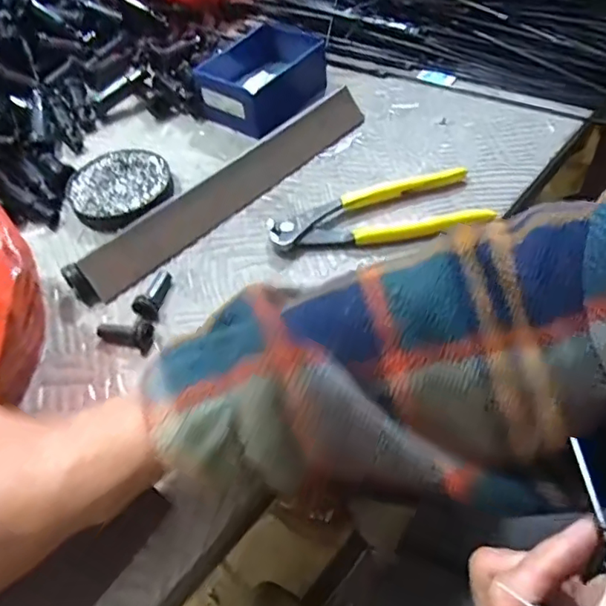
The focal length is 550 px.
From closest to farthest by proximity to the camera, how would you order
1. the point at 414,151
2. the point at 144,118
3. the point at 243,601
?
the point at 414,151 → the point at 144,118 → the point at 243,601

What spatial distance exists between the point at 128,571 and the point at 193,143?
0.371 m

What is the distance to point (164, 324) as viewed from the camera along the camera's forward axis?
37.8 cm

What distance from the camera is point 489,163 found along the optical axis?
1.508 ft

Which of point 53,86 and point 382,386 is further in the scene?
point 53,86

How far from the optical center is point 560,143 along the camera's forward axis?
464mm

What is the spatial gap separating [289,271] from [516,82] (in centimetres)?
31.3

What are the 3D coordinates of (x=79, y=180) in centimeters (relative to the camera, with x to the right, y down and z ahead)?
(-19.0, -10.4, 46.5)

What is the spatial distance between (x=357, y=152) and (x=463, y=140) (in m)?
0.094

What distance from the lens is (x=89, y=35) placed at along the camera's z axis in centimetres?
63.6

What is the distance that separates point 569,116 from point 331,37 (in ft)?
0.910

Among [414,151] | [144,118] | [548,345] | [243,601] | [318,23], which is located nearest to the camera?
[548,345]

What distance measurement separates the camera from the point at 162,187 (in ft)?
1.490

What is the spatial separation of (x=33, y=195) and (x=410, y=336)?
1.194 ft

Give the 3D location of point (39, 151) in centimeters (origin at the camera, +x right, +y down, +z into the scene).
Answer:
(-23.9, -13.7, 49.9)

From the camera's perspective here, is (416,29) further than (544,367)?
Yes

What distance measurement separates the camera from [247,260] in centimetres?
41.4

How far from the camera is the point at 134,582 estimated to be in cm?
27.5

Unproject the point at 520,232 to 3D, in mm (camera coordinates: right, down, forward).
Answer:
(101, -33, 253)

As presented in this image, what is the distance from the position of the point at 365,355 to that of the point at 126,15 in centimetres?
60.5

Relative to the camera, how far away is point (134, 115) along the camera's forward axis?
556 mm

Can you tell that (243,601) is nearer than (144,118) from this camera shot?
No

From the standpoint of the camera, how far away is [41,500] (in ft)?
0.737
